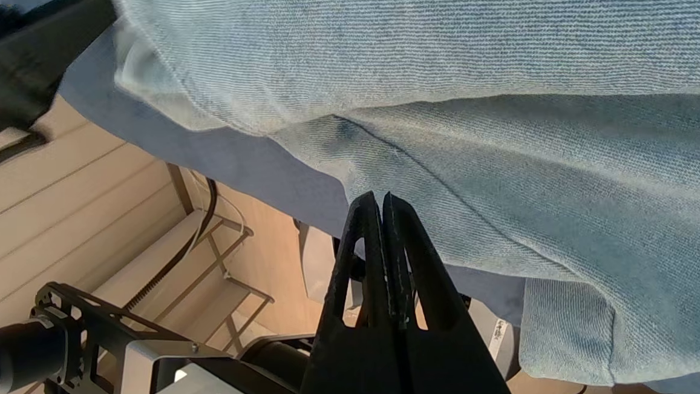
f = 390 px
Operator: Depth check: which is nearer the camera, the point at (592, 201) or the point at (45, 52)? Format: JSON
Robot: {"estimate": "point at (592, 201)"}
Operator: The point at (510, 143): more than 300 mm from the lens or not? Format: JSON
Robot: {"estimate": false}
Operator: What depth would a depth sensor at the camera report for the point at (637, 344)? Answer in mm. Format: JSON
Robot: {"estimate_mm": 148}
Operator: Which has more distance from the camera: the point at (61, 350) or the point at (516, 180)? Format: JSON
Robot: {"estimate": "point at (61, 350)"}
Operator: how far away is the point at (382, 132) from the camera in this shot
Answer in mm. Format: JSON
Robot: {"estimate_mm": 183}
